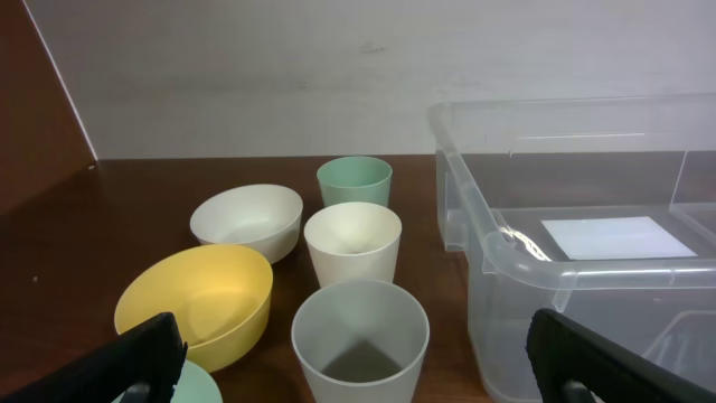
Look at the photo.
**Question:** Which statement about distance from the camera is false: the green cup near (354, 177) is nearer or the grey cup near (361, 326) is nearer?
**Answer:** the green cup is nearer

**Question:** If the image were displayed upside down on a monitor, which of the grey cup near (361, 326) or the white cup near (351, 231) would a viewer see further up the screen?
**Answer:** the grey cup

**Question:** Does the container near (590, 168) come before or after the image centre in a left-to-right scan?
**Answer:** after

